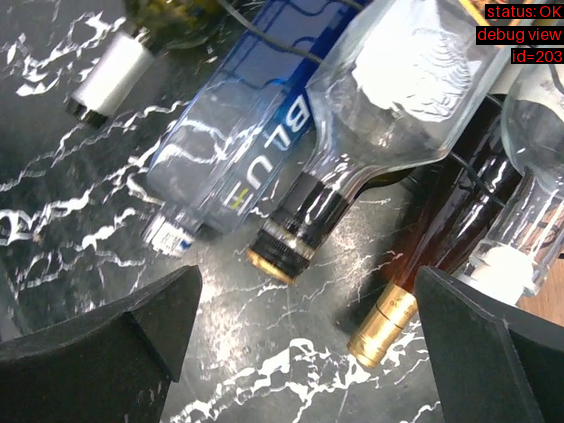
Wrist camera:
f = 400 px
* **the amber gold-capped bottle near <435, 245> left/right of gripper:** right
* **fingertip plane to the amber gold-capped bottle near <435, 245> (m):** 0.091
